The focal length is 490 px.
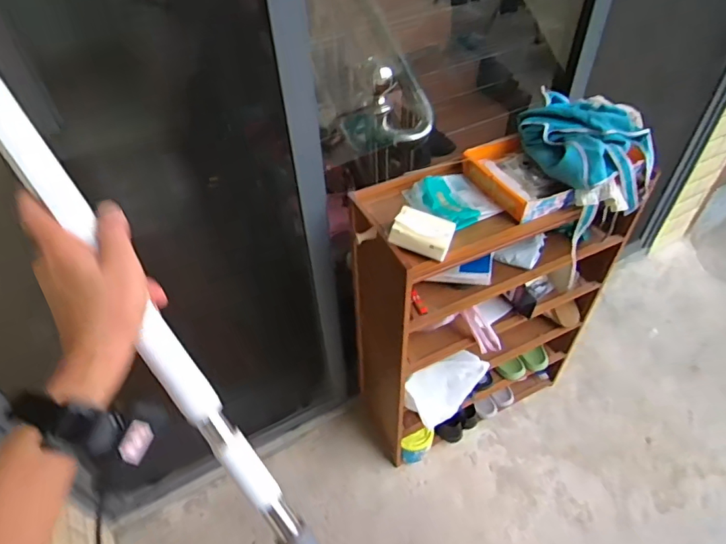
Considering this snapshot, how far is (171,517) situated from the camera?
154.1 centimetres

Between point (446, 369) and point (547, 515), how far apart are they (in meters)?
0.64

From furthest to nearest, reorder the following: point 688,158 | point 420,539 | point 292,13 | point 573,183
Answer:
point 688,158, point 420,539, point 573,183, point 292,13

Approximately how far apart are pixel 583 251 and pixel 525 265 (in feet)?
0.73

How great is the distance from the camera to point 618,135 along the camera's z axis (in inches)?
42.66

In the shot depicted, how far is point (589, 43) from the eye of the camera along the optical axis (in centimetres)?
126.3

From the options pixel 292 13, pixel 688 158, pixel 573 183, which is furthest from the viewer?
pixel 688 158

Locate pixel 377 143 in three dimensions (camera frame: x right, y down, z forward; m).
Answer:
(0.045, -0.388, 1.467)

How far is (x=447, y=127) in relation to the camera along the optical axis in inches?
74.45

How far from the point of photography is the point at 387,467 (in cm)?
167.1

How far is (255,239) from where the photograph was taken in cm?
202.0

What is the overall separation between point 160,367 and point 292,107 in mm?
654

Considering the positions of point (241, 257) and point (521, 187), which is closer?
point (521, 187)

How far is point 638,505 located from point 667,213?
4.532ft

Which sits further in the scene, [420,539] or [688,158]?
[688,158]

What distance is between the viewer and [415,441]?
1.62 m

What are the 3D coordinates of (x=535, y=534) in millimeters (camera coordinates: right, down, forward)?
(551, 838, 1550)

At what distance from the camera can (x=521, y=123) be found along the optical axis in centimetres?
117.0

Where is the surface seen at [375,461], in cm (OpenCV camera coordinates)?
(4.5, 65.8, 168.3)

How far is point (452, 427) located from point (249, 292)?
103.2cm

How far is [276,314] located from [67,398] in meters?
1.74

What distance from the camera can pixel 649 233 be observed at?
236.3 cm

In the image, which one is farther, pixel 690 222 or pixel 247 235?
pixel 690 222
